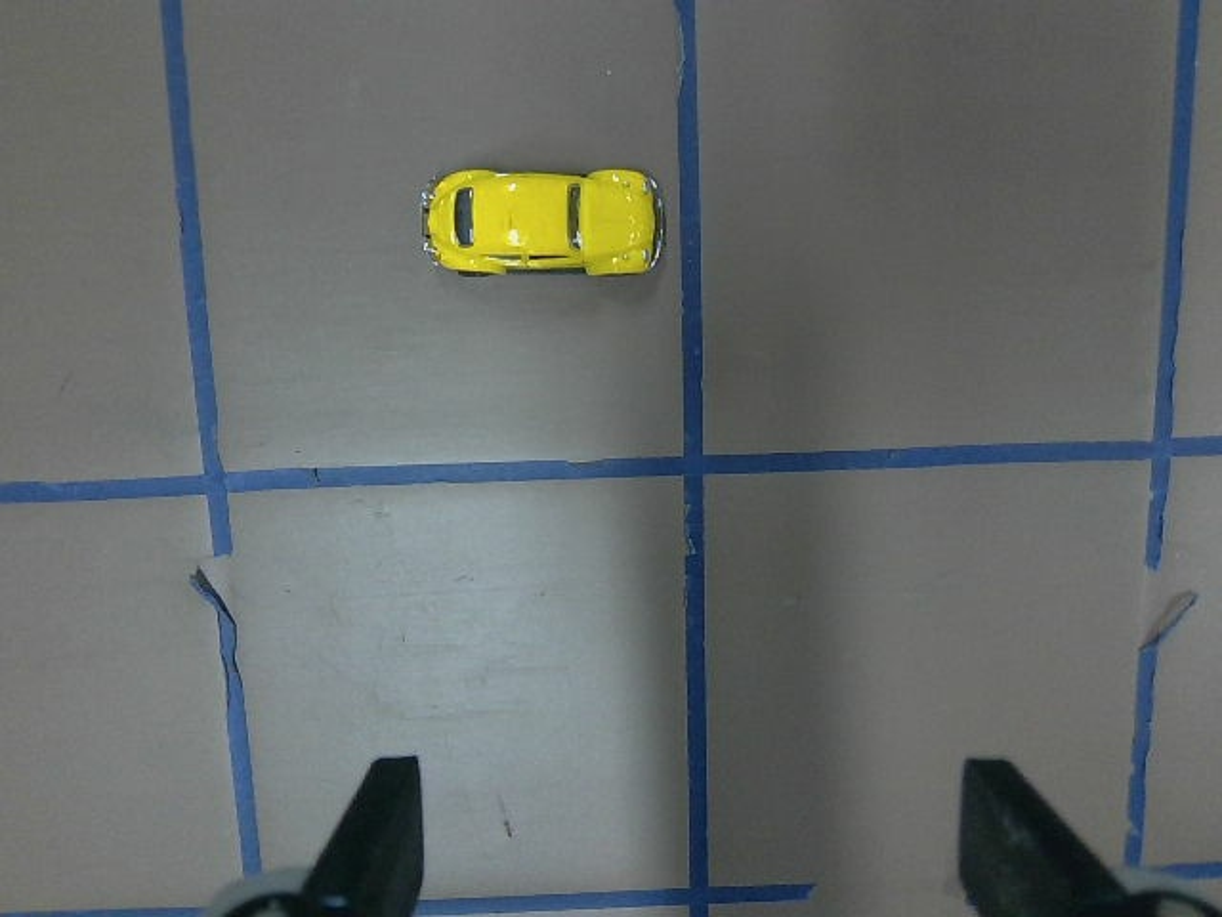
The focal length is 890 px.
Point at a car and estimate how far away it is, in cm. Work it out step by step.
Location: (489, 220)
Opposite edges: (422, 221), (663, 221)
Size in pixels = 663 − 422 = 241 px
Physical size ≈ 11.2 cm
Depth = focal length × physical size ÷ size in pixels = 890 × 11.2 ÷ 241 = 41.4 cm
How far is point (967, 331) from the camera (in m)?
0.442
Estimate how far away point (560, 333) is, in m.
0.440
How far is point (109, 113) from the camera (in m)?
0.418
